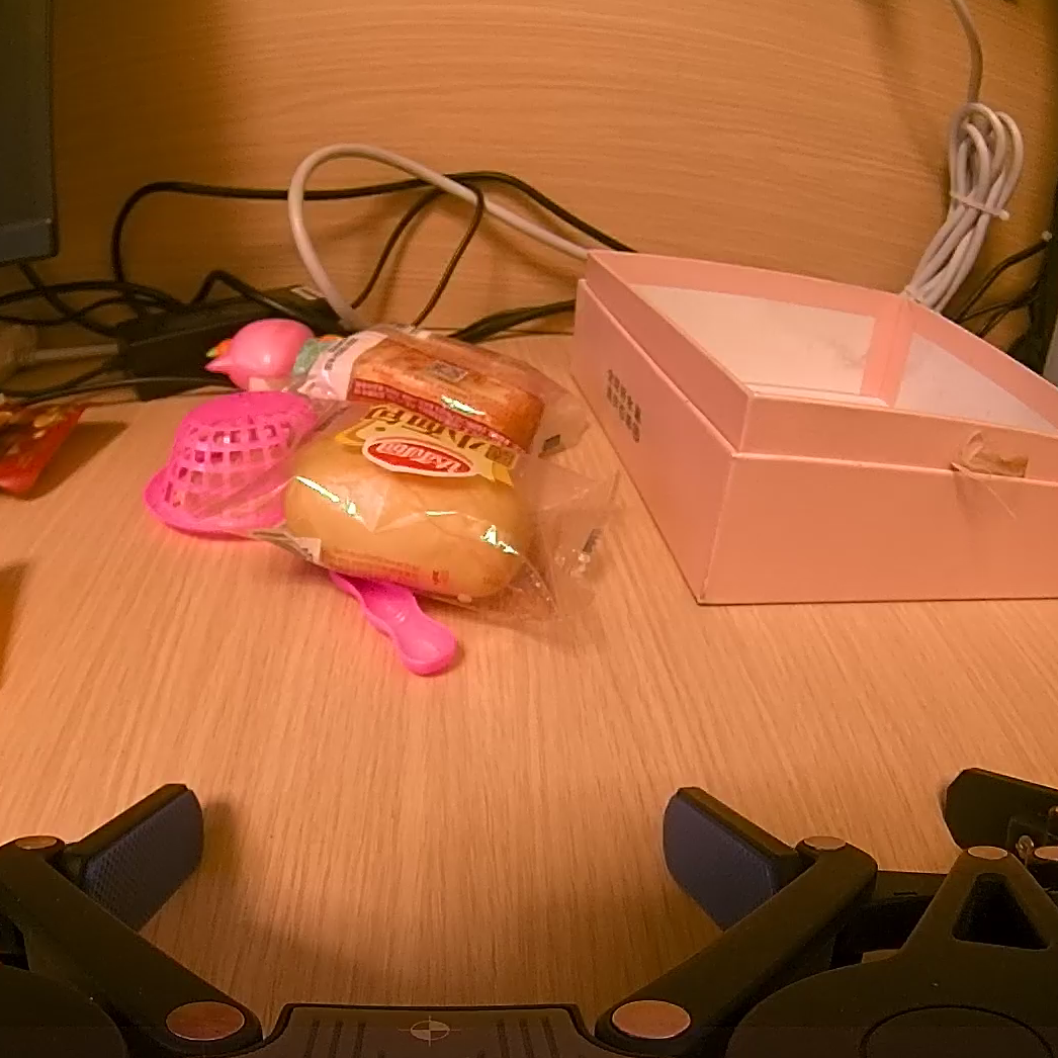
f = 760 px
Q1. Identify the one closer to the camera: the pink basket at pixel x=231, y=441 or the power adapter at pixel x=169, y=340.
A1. the pink basket

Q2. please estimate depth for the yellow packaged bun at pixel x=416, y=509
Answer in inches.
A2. roughly 7.5 in

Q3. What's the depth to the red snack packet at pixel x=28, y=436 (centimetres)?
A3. roughly 28.4 cm

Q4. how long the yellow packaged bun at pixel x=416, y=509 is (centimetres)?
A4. roughly 6.5 cm

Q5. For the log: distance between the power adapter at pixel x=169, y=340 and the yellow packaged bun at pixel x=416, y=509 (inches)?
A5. roughly 8.7 in

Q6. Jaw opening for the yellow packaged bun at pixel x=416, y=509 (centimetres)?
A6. roughly 4.1 cm

